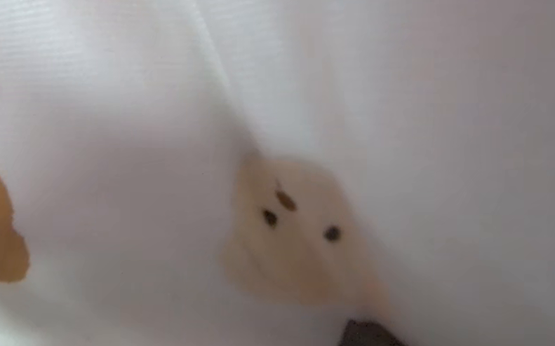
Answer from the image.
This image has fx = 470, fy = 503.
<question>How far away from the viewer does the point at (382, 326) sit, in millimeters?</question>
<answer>Approximately 110 mm</answer>
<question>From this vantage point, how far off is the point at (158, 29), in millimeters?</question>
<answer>Approximately 89 mm</answer>
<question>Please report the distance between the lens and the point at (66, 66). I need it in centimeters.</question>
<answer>Approximately 8.9 cm</answer>
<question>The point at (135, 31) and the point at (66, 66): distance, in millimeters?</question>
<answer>Approximately 16 mm</answer>
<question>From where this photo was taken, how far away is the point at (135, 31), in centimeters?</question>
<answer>Approximately 8.9 cm</answer>
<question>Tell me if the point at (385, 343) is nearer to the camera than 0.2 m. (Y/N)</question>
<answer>Y</answer>
